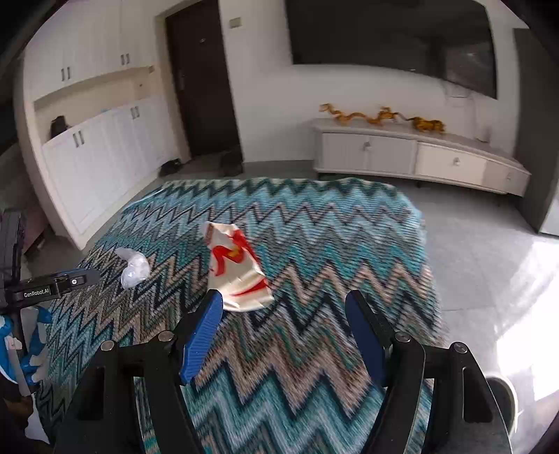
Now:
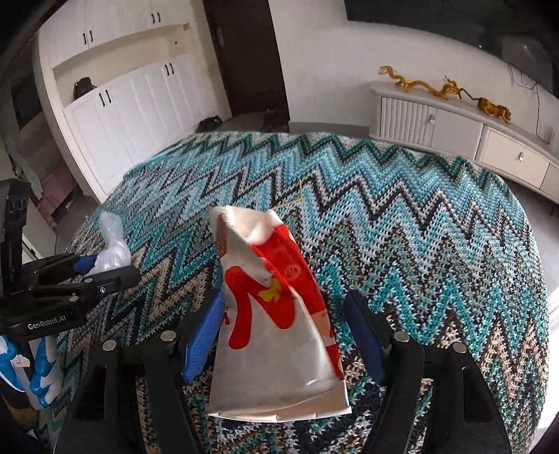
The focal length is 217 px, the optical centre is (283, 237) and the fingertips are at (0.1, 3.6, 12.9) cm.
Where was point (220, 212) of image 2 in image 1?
[208, 224]
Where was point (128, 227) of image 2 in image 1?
[137, 245]
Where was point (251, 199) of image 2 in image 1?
[218, 222]
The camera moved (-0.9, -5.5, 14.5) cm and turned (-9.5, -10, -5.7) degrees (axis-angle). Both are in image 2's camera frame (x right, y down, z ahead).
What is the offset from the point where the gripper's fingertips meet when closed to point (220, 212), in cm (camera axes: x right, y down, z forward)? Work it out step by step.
In image 1: (208, 224)
Lens distortion: too large to triangulate
Estimated depth ~ 12.8 cm
Right of the camera ~ -3.9 cm
Down from the camera ~ -1.5 cm
From the fingertips = (right, down, depth) - fingertips = (-3.9, -1.5, 12.8) - (0.1, 3.6, 12.9) = (-4.0, -5.1, -0.1) cm
If I closed now, would that point be between the fingertips? no
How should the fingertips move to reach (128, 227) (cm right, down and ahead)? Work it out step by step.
In image 1: (137, 245)
Lens distortion: large, but it has little effect on this depth
Corrected for the turn = (137, 245) rotated by (9.5, 10, 5.7) degrees = (187, 198)
Shift in x = 187 - 128 = 59 px
Pixels from centre = 187 - 283 = -96 px
Depth = (focal length * move right - pixels from centre * move ahead) / shift = (217 * (-0.9) - (-96) * 14.5) / 59 = (-195.3 - (-1392)) / 59 = 1196.7 / 59 = 20.3 cm
Right of the camera ~ -18.0 cm
Down from the camera ~ -1.2 cm
From the fingertips = (right, down, depth) - fingertips = (-18.0, -1.2, 20.3) - (0.1, 3.6, 12.9) = (-18.1, -4.8, 7.4) cm
If I closed now, would that point be between the fingertips? no
